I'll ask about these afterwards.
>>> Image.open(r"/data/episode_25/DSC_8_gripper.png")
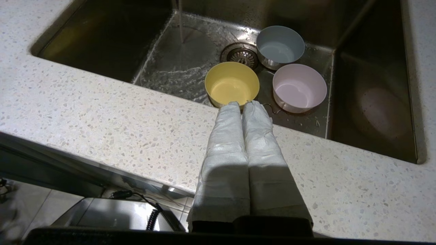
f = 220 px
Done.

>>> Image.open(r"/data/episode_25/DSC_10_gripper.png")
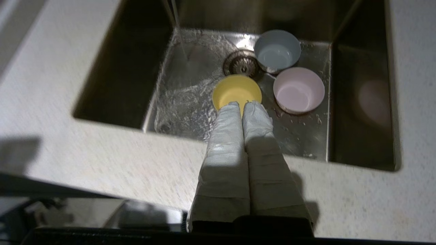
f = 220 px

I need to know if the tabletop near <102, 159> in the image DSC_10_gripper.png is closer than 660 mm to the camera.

yes

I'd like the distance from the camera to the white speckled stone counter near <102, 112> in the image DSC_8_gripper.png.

about 242 mm

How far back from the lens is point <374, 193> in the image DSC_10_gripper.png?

about 279 mm

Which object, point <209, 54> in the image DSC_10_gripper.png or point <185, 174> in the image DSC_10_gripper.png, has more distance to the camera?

point <209, 54> in the image DSC_10_gripper.png

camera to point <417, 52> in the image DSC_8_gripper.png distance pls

about 307 mm

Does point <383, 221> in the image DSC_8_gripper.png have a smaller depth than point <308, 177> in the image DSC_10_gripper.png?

yes

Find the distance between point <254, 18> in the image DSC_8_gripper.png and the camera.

about 578 mm

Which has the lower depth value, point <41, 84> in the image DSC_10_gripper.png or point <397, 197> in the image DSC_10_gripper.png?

point <397, 197> in the image DSC_10_gripper.png

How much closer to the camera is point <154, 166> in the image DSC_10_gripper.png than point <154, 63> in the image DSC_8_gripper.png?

238 mm

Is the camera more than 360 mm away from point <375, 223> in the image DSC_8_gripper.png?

no

